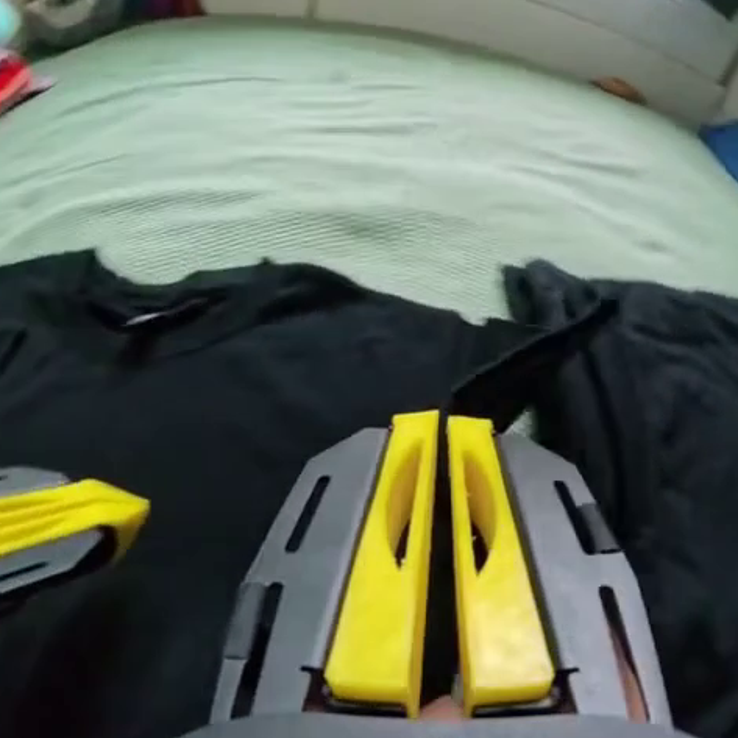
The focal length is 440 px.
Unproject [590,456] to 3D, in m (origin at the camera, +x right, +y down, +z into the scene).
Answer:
(0.125, 0.048, 0.222)

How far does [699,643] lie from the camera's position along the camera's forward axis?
152 millimetres

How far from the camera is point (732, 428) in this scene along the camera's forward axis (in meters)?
0.253

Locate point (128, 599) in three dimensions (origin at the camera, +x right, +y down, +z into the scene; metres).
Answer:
(-0.138, 0.119, 0.203)

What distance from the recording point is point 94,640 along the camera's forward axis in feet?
0.613

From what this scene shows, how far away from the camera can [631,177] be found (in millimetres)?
620

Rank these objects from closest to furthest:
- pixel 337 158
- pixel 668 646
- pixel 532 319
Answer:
pixel 668 646
pixel 532 319
pixel 337 158

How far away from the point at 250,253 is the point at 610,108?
1.095m

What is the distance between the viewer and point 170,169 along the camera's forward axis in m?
0.462

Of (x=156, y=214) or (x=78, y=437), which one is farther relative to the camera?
(x=156, y=214)

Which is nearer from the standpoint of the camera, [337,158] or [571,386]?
[571,386]

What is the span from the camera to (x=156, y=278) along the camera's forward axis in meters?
0.355

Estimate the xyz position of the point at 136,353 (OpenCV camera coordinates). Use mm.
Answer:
(-172, -15, 305)

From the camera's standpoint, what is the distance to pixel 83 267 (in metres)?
0.343

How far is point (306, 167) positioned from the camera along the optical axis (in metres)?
0.476

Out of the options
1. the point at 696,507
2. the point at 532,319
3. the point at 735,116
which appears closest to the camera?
the point at 696,507

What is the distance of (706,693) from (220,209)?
536mm

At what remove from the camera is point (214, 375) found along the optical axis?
29.7cm

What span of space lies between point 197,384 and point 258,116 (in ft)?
1.558

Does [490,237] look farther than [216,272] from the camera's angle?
Yes

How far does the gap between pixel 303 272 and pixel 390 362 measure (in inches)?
4.18

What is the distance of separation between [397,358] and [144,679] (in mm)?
252

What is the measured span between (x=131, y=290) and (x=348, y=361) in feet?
0.633
